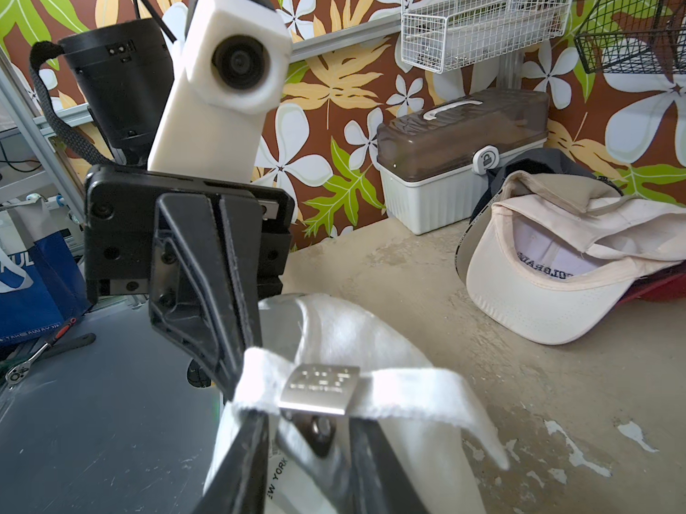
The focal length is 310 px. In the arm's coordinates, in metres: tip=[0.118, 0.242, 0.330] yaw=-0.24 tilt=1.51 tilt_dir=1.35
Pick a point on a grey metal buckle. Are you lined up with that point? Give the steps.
Grey metal buckle: at (321, 386)
Where the gripper would land, going straight down: (307, 419)
Gap right in the picture ≈ 0.007 m
Gap up in the picture ≈ -0.001 m
Picture right, in the arm's axes = (cos(yaw), sin(yaw)) = (cos(-0.24), sin(-0.24)) = (0.971, -0.238)
Picture up, in the arm's axes = (-sin(yaw), cos(yaw)) = (0.238, 0.971)
Move = gap right * picture right + gap up * picture up = 0.007 * (0.971, -0.238) + (-0.001) * (0.238, 0.971) = (0.007, -0.003) m
Target = tip + move = (0.118, 0.242) + (0.007, -0.003) = (0.125, 0.239) m
Distance to move = sqrt(0.007^2 + (-0.003)^2) = 0.008 m
Lined up (within 0.02 m)? 0.008 < 0.02, so yes
